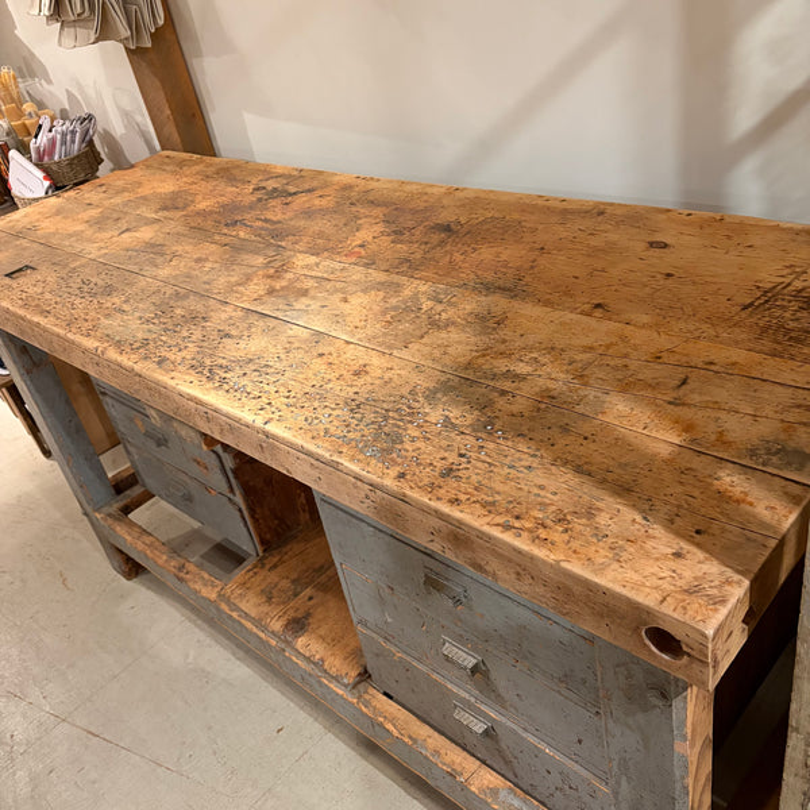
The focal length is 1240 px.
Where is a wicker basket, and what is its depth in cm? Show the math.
Position in the image: (73, 166)
Edges: (18, 203), (101, 157)
Size in the image = √((101 − 18)² + (203 − 157)²) = 95 px
Actual size ≈ 24.0 cm
Depth = focal length × actual size ÷ size in the image = 1240 × 24.0 ÷ 95 = 313.3 cm
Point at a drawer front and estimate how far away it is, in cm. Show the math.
Position in the image: (462, 606)
Edges: (321, 517), (597, 682)
Size in the image = √((597 − 321)² + (682 − 517)²) = 322 px
Actual size ≈ 49.0 cm
Depth = focal length × actual size ÷ size in the image = 1240 × 49.0 ÷ 322 = 188.7 cm
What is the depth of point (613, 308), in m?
1.973
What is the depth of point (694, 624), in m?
1.549
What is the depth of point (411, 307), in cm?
207.7
